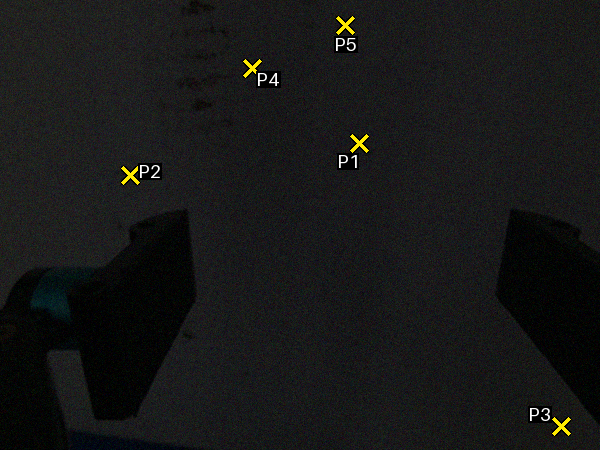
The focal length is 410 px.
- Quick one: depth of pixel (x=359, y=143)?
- 201 mm.
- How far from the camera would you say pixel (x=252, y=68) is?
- 200 mm.
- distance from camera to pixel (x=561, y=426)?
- 226 mm.
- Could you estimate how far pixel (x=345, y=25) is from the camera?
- 187 mm.
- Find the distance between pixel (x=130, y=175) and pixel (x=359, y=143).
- 126 mm.
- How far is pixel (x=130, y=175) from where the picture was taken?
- 226 mm.
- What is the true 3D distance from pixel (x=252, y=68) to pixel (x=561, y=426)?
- 260 mm.
